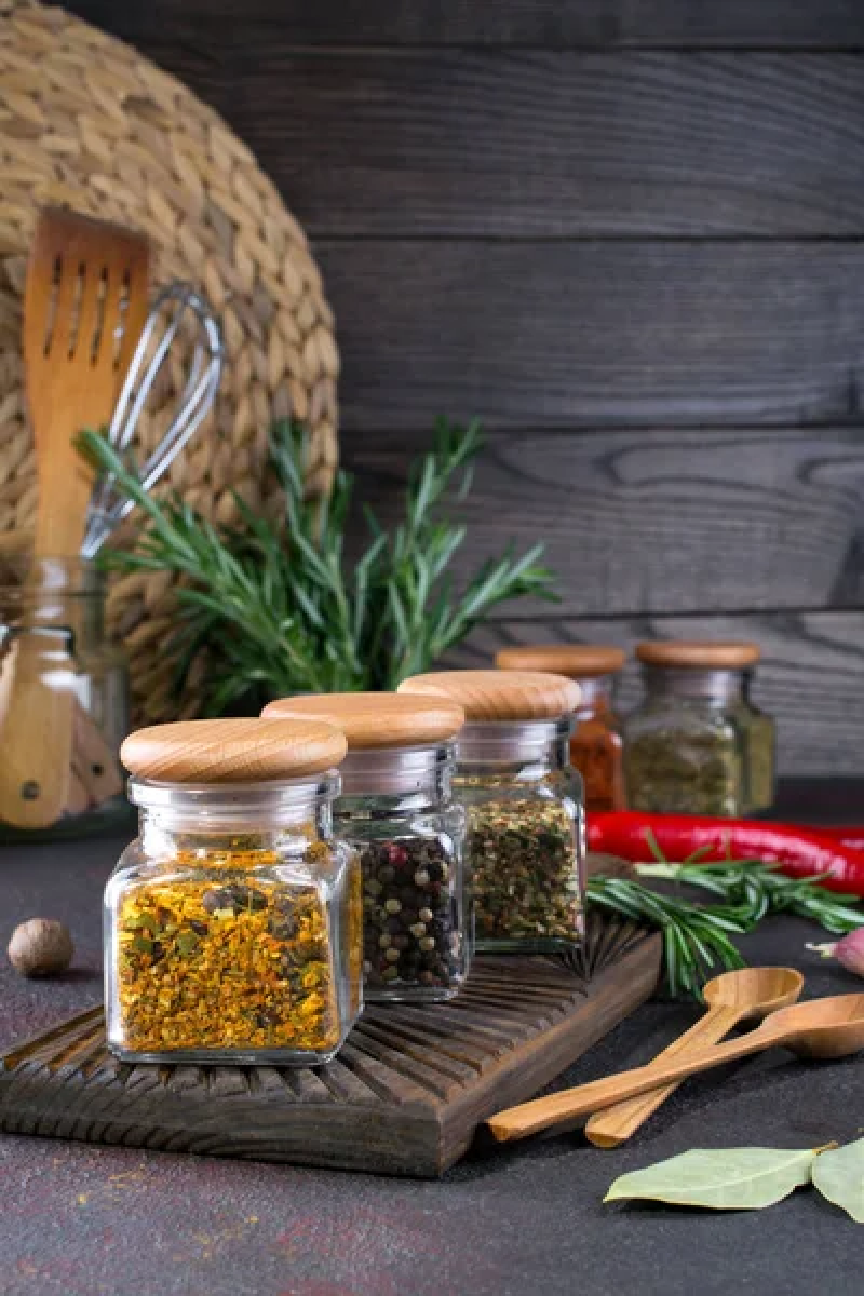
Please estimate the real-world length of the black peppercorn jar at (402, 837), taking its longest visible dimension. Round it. approximately 9 centimeters
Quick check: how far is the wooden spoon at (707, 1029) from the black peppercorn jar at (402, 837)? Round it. approximately 10 centimeters
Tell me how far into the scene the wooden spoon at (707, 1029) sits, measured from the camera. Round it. approximately 76 centimeters
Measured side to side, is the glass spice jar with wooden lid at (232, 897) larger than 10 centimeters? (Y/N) N
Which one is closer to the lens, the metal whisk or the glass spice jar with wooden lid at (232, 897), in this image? the glass spice jar with wooden lid
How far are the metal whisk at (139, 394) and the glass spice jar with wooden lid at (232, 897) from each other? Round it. approximately 54 centimeters
